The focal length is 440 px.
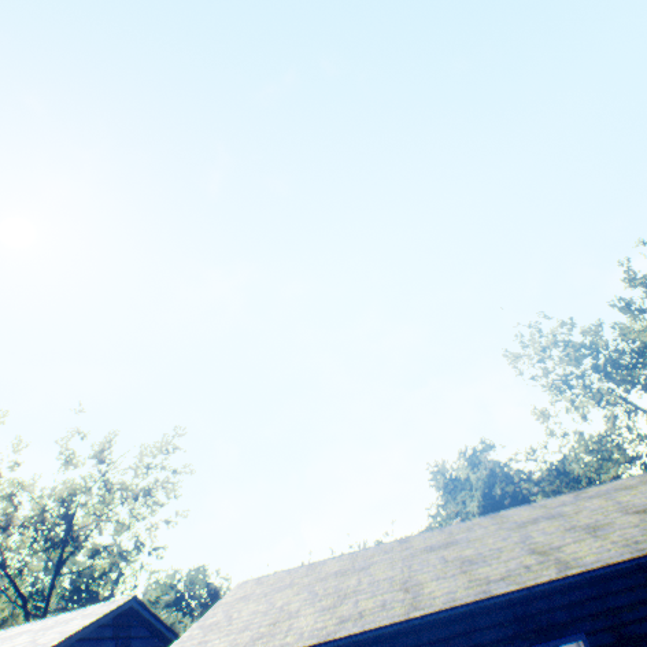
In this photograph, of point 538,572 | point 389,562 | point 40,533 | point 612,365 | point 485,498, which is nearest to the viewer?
point 538,572

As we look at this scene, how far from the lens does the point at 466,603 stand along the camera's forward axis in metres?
8.12

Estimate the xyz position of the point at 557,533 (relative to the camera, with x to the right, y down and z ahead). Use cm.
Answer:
(569, 507, 1039)

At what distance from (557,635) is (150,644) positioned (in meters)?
12.0

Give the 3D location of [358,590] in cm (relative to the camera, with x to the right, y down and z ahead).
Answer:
(90, 630, 1063)

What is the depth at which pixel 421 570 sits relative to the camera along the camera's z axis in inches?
419

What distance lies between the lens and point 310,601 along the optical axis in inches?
429

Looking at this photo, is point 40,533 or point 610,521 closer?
point 610,521

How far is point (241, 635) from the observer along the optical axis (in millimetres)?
9929

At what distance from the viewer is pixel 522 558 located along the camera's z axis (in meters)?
9.43

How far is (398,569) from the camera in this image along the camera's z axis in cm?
1132

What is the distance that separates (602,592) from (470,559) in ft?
8.93

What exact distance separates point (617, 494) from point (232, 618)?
1104cm

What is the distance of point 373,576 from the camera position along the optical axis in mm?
11364

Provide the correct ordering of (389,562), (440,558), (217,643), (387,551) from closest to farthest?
(217,643)
(440,558)
(389,562)
(387,551)

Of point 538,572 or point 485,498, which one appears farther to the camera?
point 485,498

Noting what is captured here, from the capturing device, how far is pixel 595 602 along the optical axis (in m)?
8.66

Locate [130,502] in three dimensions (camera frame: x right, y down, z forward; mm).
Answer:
(-15022, 14172, 36858)

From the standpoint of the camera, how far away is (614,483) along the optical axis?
1371cm

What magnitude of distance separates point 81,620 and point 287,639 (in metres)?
6.29

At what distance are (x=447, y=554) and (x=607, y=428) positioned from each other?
2276 centimetres

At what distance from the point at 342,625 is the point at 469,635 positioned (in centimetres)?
260

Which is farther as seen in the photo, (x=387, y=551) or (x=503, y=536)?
(x=387, y=551)
